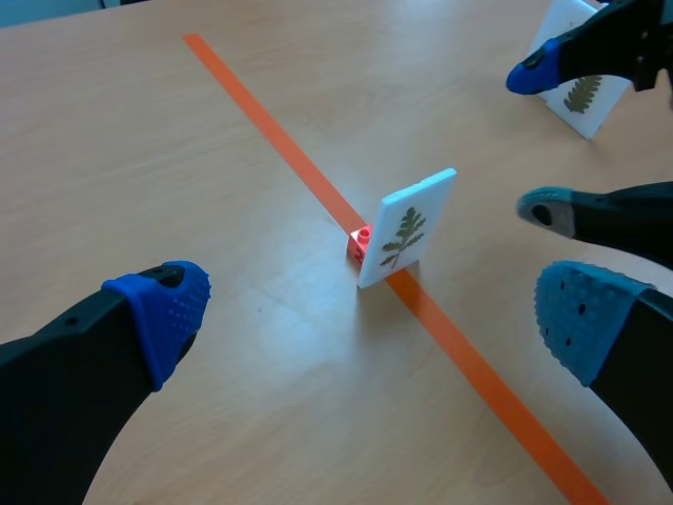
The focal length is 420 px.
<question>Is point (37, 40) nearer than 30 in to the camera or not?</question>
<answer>Yes.</answer>
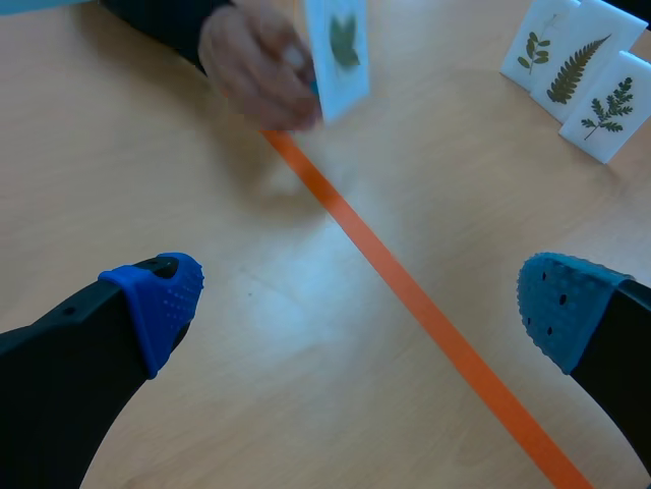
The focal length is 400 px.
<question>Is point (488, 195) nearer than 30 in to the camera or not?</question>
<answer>Yes.</answer>
